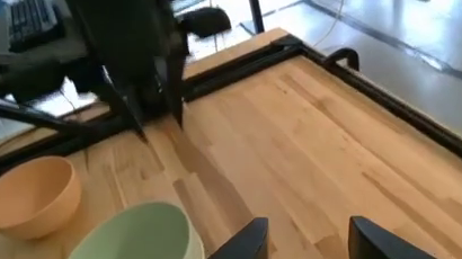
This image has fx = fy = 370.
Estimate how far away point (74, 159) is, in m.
0.737
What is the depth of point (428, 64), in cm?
238.1
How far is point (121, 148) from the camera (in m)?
0.740
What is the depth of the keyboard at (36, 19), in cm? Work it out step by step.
Actual size ≈ 14.6 cm
Opposite edges: (8, 31), (55, 12)
Size in pixels = √((55 − 8)² + (31 − 12)²) = 51 px
Depth = focal length × actual size ÷ size in pixels = 370 × 14.6 ÷ 51 = 105.9 cm
